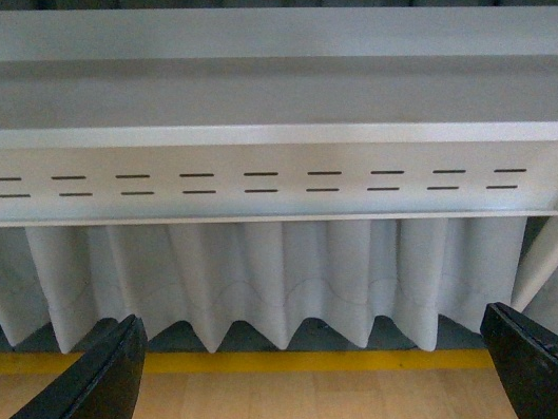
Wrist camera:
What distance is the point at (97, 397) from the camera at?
7.4 centimeters.
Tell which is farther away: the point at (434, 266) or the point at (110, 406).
The point at (434, 266).
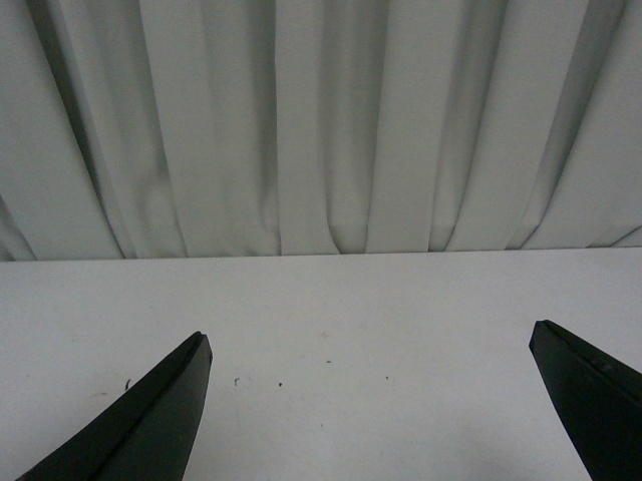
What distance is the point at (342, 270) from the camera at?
58.8 centimeters.
